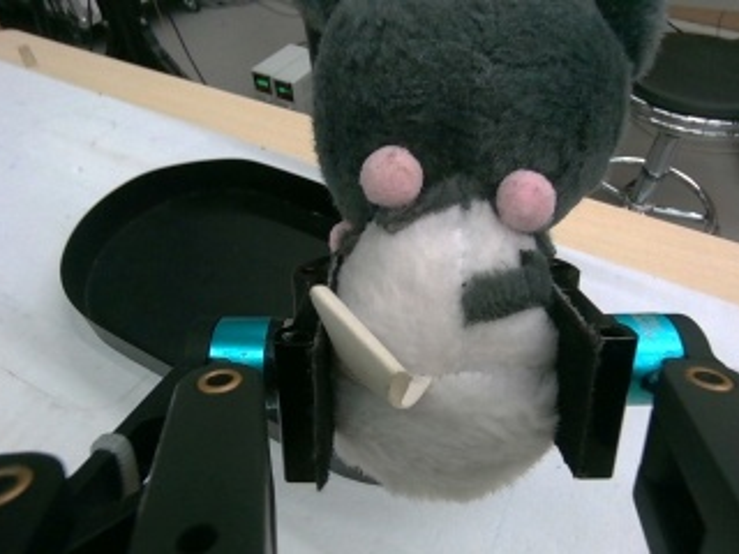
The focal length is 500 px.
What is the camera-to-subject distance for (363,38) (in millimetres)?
77

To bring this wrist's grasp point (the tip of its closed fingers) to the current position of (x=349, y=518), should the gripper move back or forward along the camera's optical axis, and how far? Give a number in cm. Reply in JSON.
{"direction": "forward", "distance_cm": 11.9}

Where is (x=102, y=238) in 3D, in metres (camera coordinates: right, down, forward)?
(-0.182, -0.026, 0.346)

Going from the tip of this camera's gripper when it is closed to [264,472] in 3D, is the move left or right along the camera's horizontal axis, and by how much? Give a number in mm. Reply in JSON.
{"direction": "left", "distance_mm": 22}

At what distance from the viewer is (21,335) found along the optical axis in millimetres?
305

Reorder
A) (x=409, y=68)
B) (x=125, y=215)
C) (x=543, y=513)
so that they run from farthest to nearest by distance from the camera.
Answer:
(x=125, y=215) → (x=543, y=513) → (x=409, y=68)

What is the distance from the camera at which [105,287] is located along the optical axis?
32.7 centimetres

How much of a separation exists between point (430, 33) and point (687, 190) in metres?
1.443

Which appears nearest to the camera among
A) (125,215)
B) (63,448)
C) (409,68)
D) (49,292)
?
(409,68)

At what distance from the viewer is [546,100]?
7.7 cm

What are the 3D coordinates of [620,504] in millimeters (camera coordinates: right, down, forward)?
(117, 107, 232)

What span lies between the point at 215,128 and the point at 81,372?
10.82 inches

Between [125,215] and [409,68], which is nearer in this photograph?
[409,68]

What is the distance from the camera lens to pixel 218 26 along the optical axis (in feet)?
6.894

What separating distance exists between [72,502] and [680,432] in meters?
0.074

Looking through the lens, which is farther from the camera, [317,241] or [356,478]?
[317,241]

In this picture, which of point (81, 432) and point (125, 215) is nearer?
point (81, 432)

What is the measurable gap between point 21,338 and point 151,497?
1.036 ft

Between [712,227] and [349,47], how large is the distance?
1300 millimetres

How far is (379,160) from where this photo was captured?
7.8 cm

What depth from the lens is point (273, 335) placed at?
84 millimetres

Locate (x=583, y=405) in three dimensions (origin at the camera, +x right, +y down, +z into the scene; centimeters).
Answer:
(3.5, 2.1, 8.2)

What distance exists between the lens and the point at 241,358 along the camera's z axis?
0.266ft

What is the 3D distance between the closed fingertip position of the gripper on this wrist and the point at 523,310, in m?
0.032

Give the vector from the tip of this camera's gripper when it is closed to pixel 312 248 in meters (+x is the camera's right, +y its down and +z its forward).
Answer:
(-0.049, -0.026, 0.232)

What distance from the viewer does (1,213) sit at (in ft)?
1.249

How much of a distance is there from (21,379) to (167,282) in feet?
0.312
